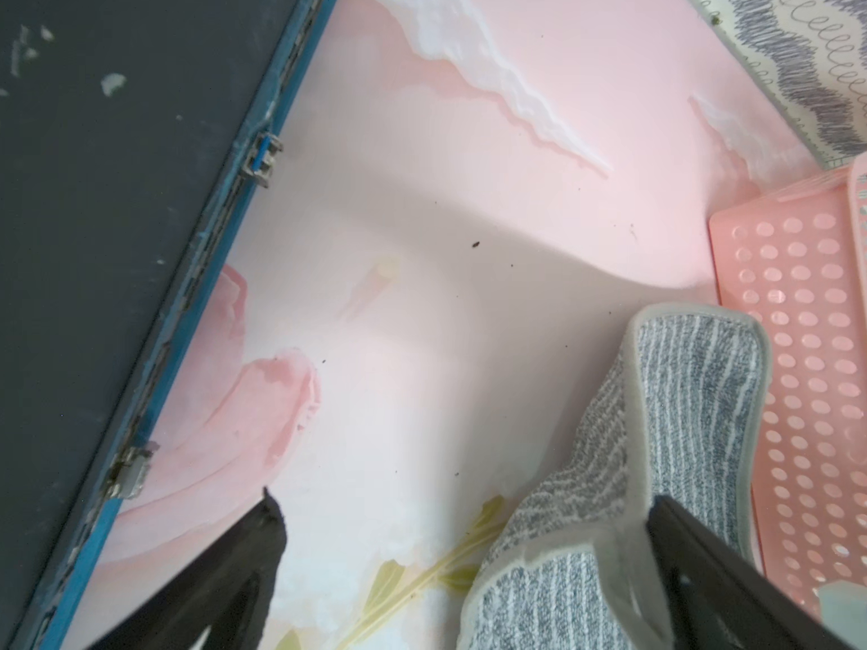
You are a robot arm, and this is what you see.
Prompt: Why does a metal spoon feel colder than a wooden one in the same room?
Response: Metal conducts heat away from your hand faster than wood does, so it feels colder even at the same temperature.

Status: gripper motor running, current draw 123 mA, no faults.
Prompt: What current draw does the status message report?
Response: 123 mA

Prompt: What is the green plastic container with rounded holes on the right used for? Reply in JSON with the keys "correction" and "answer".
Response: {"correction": "The container with rounded holes is pink, not green.", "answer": "It looks like a basket for holding things, but its exact use isn't clear."}

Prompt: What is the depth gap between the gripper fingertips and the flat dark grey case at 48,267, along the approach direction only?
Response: 2cm

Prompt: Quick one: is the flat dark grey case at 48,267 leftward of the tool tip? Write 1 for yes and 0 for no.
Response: 1

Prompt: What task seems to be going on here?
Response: Picking up or placing a cloth

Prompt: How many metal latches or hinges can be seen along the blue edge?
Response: Two metal fittings can be seen along the blue edge.

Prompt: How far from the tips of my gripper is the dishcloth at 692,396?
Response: 20cm

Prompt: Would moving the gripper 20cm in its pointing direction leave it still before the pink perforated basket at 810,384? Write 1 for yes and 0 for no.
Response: 0

